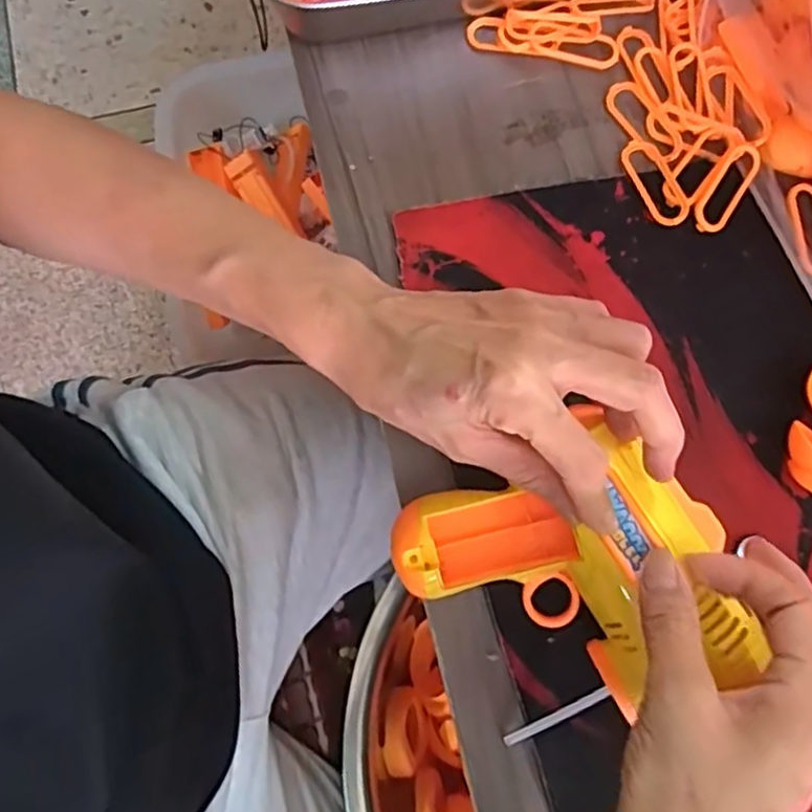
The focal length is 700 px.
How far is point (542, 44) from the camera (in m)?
0.41
